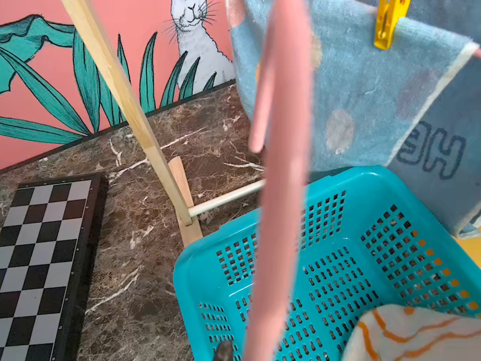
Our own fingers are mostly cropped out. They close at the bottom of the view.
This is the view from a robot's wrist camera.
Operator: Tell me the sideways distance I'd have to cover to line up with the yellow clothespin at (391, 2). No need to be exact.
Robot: 105 mm to the right
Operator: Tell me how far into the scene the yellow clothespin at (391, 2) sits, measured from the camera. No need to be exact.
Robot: 175 mm
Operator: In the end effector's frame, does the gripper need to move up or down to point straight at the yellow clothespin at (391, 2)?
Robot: up
